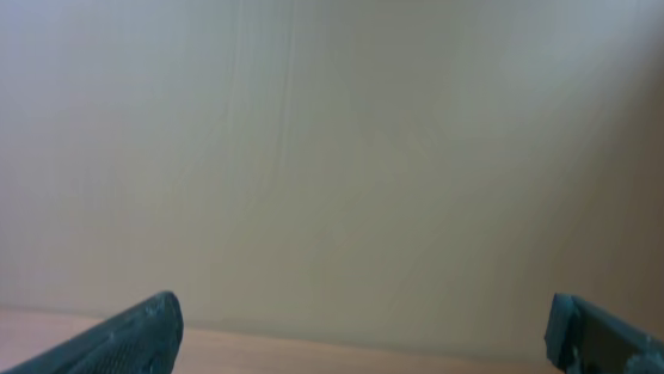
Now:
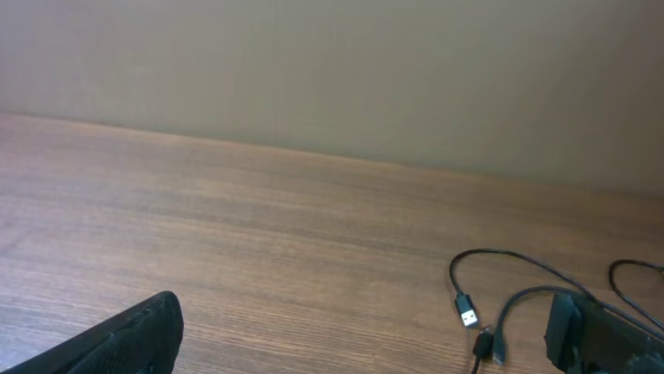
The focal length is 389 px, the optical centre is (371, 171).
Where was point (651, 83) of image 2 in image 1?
[603, 265]
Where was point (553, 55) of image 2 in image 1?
[513, 245]
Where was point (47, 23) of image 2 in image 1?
[68, 228]
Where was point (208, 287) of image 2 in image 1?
out of view
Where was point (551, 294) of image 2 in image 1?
out of view
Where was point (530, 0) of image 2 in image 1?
[486, 202]
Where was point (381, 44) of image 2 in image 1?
[363, 241]
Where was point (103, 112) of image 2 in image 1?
[100, 306]
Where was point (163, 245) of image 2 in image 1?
out of view
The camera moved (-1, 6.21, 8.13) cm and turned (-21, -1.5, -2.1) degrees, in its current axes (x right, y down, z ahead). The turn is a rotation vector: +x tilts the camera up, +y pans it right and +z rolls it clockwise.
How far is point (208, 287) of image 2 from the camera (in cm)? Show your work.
Match in image 1: out of view, so can't triangulate
Estimated depth ≈ 35.1 cm
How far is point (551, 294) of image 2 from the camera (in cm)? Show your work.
Match in image 1: out of view, so can't triangulate
Estimated depth ≈ 38.6 cm
